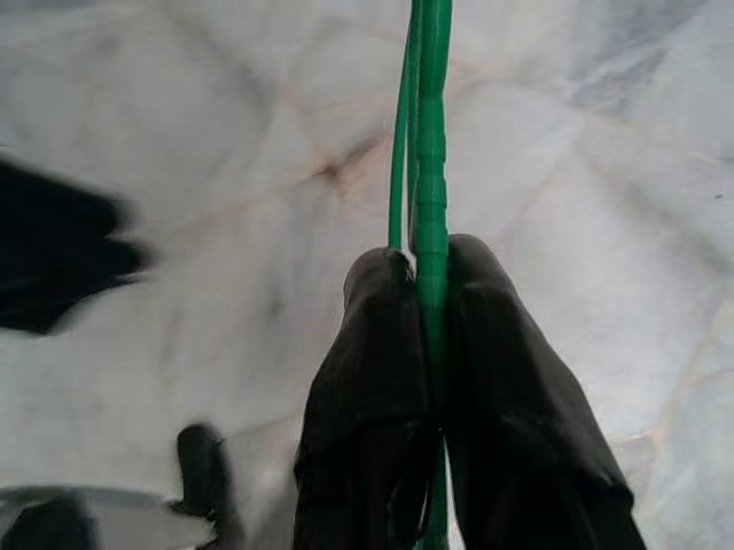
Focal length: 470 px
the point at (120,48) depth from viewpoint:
83.6 cm.
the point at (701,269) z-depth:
60.2 cm.
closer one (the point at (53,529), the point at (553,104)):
The point at (53,529).
